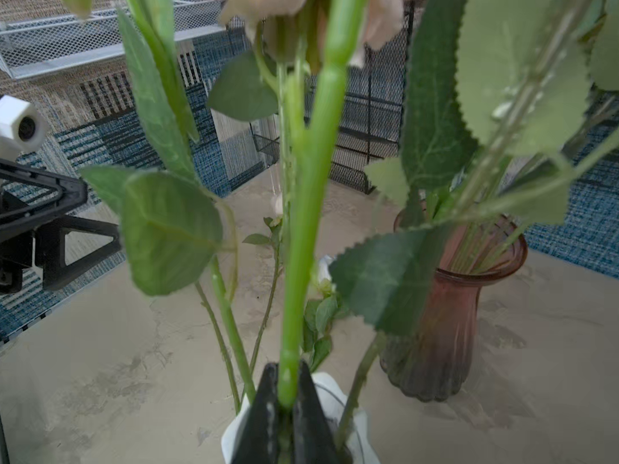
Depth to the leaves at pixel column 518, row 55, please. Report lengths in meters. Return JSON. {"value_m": 0.074}
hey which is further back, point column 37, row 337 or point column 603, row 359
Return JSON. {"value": "point column 37, row 337"}
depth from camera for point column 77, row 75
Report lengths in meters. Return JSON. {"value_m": 0.461}
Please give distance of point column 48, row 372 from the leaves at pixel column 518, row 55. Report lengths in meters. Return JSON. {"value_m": 0.613}
